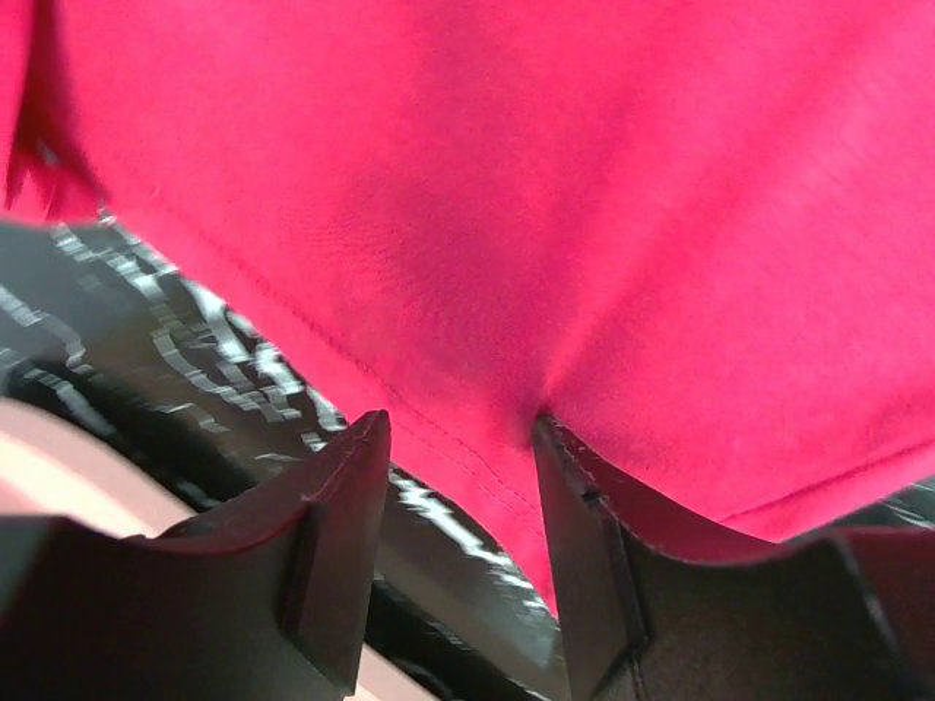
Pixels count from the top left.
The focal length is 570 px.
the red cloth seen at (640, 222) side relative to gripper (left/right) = Right.
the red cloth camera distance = 0.11m.
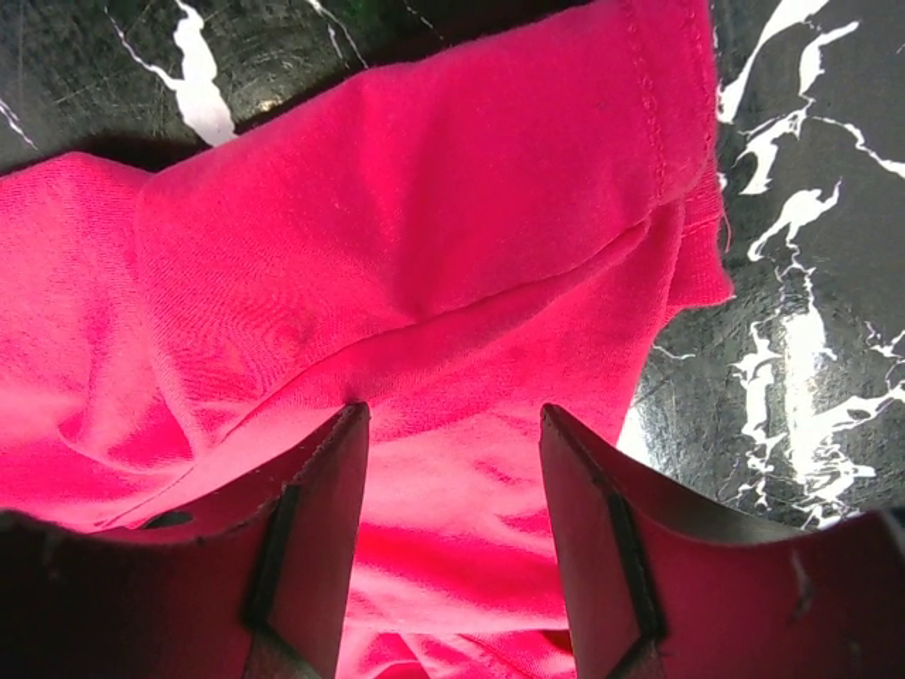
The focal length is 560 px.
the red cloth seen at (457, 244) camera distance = 0.11m.
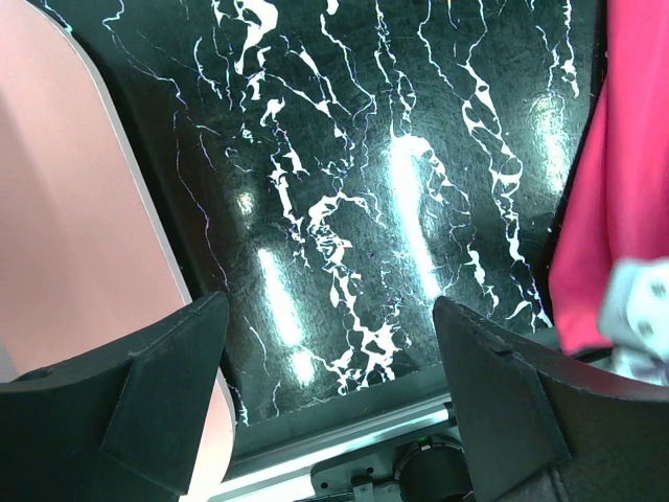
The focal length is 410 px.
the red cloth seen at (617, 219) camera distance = 0.30m.
